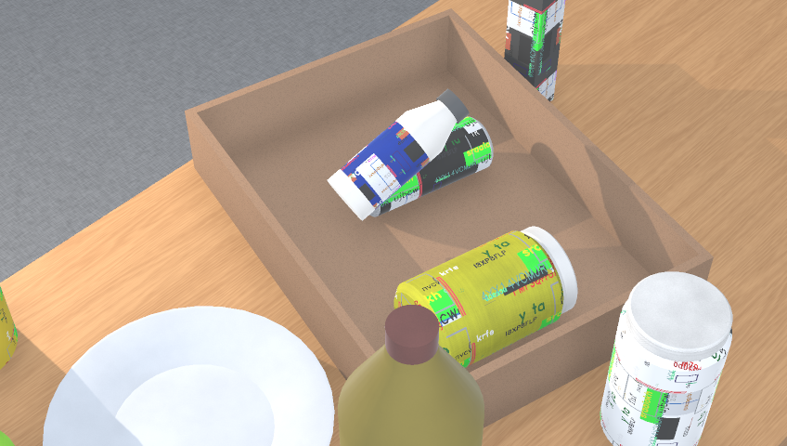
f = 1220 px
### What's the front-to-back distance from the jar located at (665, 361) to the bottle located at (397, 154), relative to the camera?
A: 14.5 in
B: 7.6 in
B

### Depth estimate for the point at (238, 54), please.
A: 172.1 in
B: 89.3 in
B

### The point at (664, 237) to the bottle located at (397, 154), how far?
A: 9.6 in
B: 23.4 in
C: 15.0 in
A

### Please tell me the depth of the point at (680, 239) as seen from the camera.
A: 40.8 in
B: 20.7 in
A

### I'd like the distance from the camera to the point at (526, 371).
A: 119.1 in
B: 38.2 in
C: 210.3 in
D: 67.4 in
B

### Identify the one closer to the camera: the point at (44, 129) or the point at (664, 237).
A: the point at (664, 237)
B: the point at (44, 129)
A

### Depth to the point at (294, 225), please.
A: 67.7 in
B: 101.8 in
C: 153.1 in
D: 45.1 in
D

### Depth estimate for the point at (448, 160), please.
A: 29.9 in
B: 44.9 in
B

